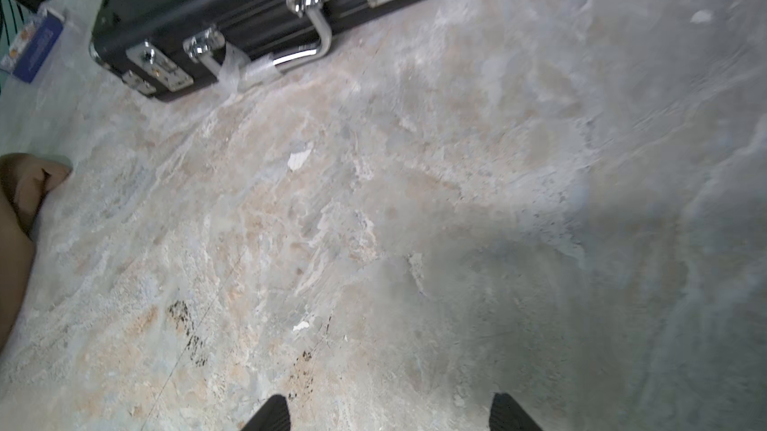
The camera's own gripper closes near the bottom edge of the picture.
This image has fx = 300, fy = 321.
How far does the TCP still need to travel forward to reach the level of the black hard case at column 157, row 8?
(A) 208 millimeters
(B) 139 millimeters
A
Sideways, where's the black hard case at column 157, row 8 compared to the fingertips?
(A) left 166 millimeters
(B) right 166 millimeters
A
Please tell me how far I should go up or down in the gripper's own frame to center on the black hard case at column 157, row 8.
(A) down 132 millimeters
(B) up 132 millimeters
B
